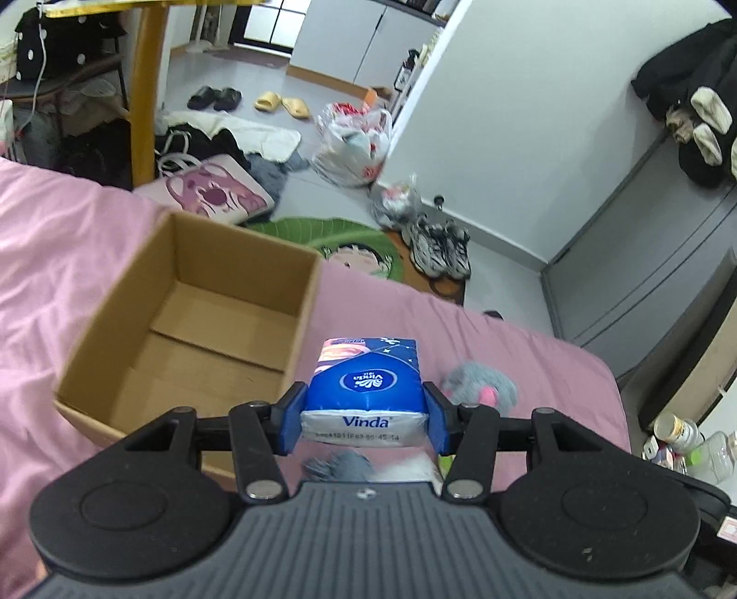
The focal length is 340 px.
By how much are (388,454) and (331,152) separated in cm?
114.0

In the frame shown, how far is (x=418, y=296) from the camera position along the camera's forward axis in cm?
42.5

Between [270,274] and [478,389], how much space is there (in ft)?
0.69

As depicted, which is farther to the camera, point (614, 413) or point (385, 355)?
point (614, 413)

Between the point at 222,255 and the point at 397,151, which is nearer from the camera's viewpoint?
the point at 222,255

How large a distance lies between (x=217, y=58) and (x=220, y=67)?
0.22 meters

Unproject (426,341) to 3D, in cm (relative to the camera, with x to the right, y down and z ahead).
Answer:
(7.1, 3.9, 38.8)

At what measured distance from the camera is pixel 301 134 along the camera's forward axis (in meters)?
1.42

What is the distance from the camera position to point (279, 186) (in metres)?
1.14

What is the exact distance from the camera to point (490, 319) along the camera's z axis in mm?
451

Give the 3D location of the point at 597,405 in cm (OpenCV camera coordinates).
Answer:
(35.5, 15.0, 41.8)

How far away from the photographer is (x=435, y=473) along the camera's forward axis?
281mm

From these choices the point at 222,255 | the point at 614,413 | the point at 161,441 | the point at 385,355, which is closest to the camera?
the point at 161,441

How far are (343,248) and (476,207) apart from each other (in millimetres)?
602

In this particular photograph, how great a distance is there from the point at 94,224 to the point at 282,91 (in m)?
1.84

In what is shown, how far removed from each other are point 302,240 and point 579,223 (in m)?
1.15

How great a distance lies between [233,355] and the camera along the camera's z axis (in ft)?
0.95

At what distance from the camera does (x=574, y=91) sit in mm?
830

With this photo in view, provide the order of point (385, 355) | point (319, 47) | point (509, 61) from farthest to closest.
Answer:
point (319, 47), point (509, 61), point (385, 355)

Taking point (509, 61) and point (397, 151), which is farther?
point (397, 151)

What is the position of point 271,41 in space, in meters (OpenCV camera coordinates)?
(-0.739, -2.125, 2.047)

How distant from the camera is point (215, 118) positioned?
1.25 meters

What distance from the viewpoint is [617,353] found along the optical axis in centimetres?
92.3
